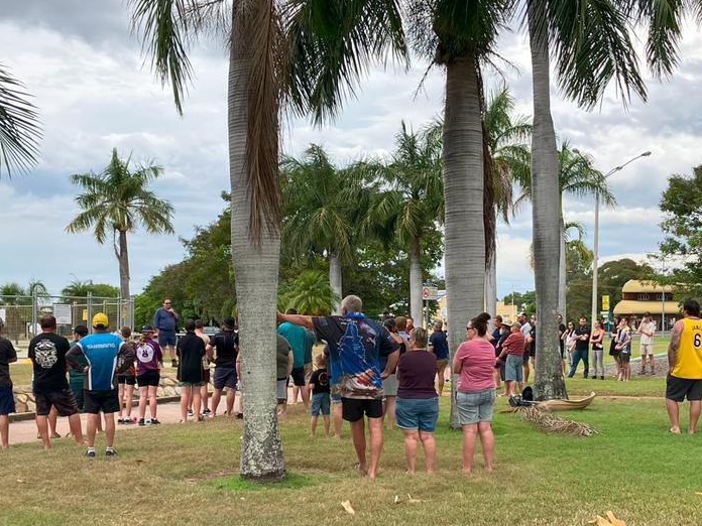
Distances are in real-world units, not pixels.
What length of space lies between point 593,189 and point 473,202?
2487 cm

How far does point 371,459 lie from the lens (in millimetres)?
9228

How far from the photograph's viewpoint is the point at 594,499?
7872mm

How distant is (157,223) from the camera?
45.9 metres

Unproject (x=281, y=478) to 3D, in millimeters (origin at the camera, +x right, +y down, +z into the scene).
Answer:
(-681, 2124, 8920)

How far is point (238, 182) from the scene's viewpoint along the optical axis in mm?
8877

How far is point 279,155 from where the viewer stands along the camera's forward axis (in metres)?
8.86

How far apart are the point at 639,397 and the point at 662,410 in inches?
131

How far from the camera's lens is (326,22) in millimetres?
11380

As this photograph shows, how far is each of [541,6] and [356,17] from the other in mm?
2844

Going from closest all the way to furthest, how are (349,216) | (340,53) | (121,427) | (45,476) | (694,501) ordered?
(694,501) → (45,476) → (340,53) → (121,427) → (349,216)

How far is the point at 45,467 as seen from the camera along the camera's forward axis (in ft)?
33.3

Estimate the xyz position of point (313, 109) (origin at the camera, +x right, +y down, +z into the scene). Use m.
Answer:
(-0.55, -2.26, 13.06)

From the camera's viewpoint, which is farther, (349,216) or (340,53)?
(349,216)

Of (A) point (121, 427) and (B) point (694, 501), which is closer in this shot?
(B) point (694, 501)

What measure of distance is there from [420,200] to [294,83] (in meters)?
25.9

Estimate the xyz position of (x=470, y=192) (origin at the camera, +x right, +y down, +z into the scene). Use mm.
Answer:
(1731, -1017, 12890)

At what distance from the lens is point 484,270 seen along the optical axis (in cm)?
1321

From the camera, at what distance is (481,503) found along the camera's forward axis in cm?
779

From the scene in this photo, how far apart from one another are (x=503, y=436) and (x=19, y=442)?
686cm

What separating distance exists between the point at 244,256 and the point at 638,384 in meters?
16.7

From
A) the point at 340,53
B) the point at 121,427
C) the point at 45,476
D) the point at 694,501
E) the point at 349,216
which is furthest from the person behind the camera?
the point at 349,216
